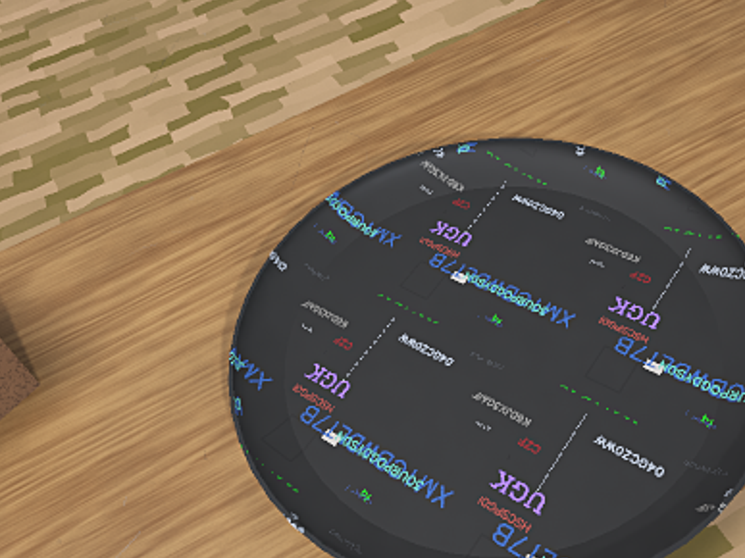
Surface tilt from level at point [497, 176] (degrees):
24 deg
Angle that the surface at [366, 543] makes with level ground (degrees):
27 deg
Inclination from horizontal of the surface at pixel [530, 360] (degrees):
0 deg
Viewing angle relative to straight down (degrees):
40 deg
